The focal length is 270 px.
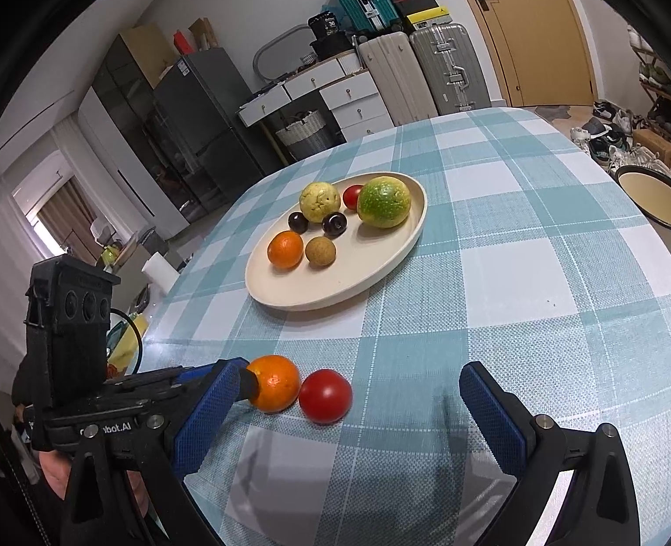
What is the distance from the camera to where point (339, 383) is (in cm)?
14.1

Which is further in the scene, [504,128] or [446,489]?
[504,128]

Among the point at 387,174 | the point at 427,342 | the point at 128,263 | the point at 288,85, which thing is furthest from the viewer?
the point at 288,85

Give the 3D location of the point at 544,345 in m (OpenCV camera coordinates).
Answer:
(0.118, 0.039, 0.115)

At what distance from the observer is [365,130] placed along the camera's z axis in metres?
1.617

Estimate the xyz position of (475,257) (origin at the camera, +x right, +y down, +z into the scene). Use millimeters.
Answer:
(106, -13, 185)

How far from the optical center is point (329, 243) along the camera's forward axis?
24.4 centimetres

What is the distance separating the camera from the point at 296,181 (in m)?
0.515

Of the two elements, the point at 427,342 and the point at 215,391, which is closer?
the point at 215,391

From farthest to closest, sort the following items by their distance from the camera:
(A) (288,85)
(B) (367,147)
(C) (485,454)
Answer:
(A) (288,85) → (B) (367,147) → (C) (485,454)

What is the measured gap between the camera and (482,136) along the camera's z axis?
12.67 inches

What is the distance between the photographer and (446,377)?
13.5cm

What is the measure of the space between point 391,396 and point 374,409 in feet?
0.043

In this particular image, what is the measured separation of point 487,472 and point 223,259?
1.434 ft

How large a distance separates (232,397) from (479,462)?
0.398 feet

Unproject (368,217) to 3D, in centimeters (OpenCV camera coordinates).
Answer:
(2.9, -4.9, 23.3)

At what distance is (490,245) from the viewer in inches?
7.28

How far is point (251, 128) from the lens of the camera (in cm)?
184.9

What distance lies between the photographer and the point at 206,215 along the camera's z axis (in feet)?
8.869

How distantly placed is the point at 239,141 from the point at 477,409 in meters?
2.188

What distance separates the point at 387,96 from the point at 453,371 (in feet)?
5.638

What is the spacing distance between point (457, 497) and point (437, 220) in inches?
8.66

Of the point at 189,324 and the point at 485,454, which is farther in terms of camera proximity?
the point at 189,324
